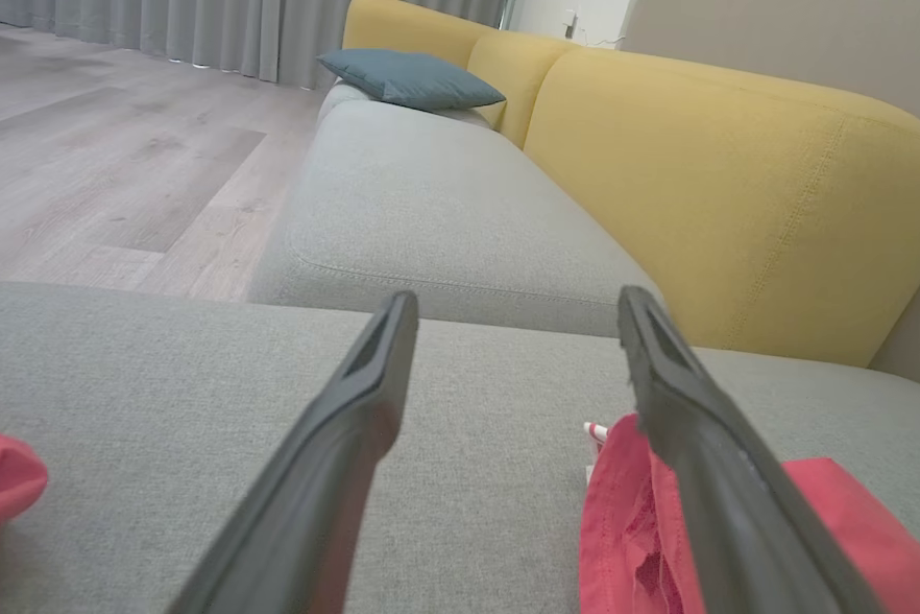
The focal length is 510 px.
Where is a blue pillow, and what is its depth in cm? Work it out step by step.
Pixel: (410, 79)
Endpoints: (320, 62), (503, 96)
Span in pixels = √((503 - 320)² + (96 - 62)²) = 186 px
True span ≈ 63.1 cm
Distance from the camera = focal length · true span / span in pixels = 510 · 63.1 / 186 = 173.0 cm
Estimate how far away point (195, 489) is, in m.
0.238
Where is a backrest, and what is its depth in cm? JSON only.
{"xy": [767, 184], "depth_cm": 67.4}
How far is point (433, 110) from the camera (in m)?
1.660
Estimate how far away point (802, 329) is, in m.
0.708
